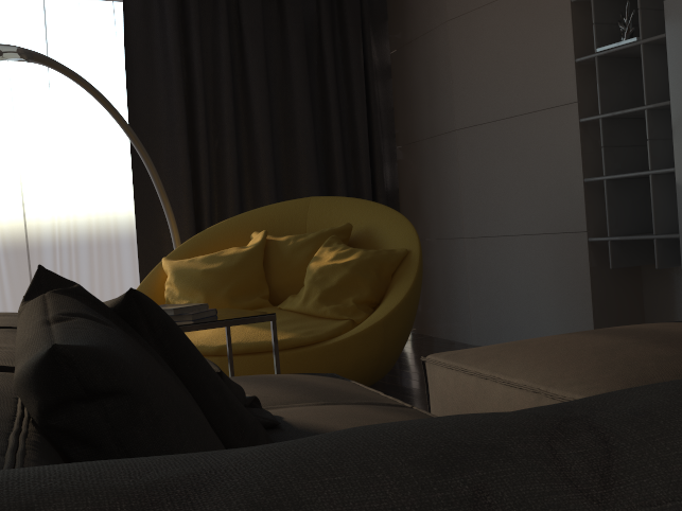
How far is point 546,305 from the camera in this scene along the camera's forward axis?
532cm

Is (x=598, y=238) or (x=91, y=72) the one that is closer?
(x=598, y=238)

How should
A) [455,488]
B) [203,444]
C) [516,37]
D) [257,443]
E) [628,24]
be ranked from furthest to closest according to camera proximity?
[516,37] > [628,24] > [257,443] > [203,444] > [455,488]

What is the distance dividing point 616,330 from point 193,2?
164 inches

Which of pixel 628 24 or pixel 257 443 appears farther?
pixel 628 24

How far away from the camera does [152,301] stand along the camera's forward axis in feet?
4.17

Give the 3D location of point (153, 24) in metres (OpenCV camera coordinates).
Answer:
(-1.19, -1.47, 6.02)

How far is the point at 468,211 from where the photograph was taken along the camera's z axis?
5930 mm

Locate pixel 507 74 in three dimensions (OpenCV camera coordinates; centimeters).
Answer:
(98, -106, 546)

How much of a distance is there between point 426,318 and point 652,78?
2.70 meters

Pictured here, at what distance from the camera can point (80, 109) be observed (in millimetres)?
6041

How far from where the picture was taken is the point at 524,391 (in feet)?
7.91

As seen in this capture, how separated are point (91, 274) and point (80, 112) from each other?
1030mm

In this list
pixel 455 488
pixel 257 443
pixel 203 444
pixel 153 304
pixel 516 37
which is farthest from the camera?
pixel 516 37

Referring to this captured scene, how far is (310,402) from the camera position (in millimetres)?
2173

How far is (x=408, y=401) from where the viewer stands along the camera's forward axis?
169 inches

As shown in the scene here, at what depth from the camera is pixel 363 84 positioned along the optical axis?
6741 mm

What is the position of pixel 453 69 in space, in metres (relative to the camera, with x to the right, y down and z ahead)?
(0.72, -1.19, 5.94)

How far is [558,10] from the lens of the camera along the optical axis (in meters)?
5.02

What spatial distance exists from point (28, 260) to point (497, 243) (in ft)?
9.52

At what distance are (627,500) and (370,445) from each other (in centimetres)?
14

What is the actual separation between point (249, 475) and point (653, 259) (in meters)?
4.79

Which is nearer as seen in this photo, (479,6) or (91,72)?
(479,6)
